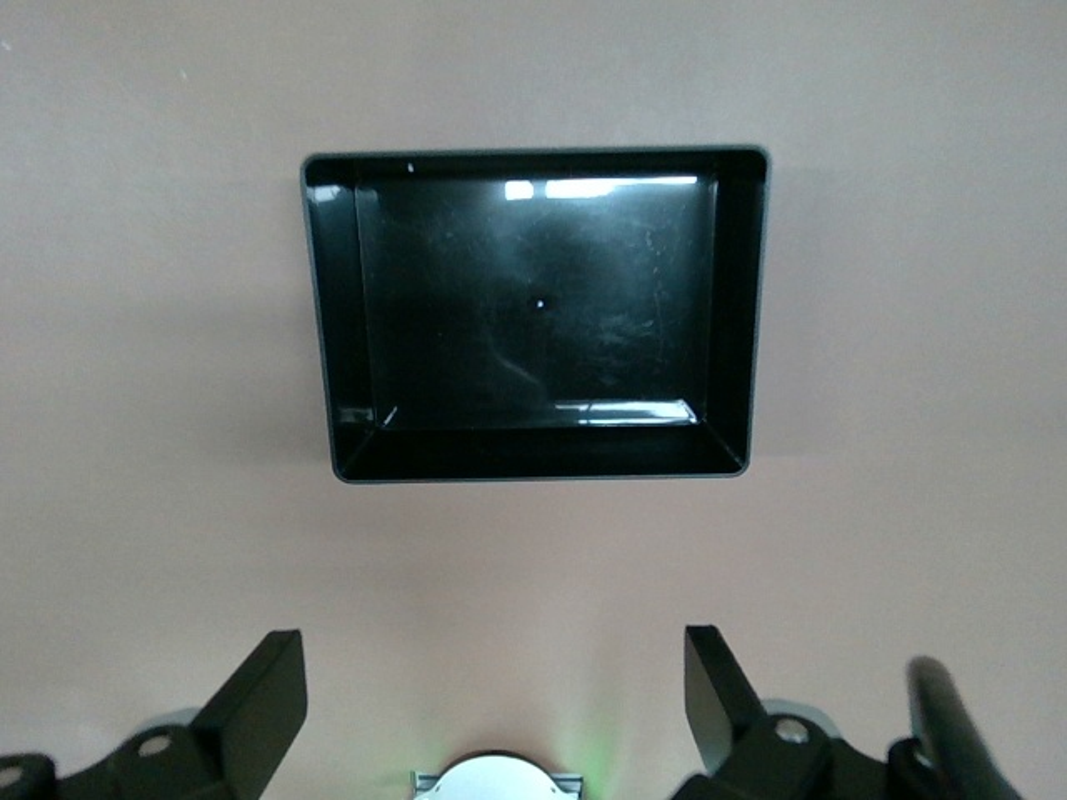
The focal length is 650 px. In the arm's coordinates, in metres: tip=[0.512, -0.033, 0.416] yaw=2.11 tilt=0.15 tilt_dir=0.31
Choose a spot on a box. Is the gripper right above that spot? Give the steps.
Box: at (541, 455)
Going straight down, the gripper lands at: (536, 343)
Error right in the picture ≈ 0.003 m
Error up in the picture ≈ -0.086 m
Picture right, in the arm's axes = (cos(yaw), sin(yaw)) = (cos(2.11), sin(2.11)) = (-0.513, 0.858)
Picture up, in the arm's axes = (-sin(yaw), cos(yaw)) = (-0.858, -0.513)
Move = error right × picture right + error up × picture up = 0.003 × (-0.513, 0.858) + (-0.086) × (-0.858, -0.513) = (0.072, 0.047) m
Goal = tip + move = (0.512, -0.033) + (0.072, 0.047) = (0.584, 0.014) m
Distance to move = √(0.072² + 0.047²) = 0.086 m
Lined up (within 0.02 m)? 0.086 ≥ 0.02, so no
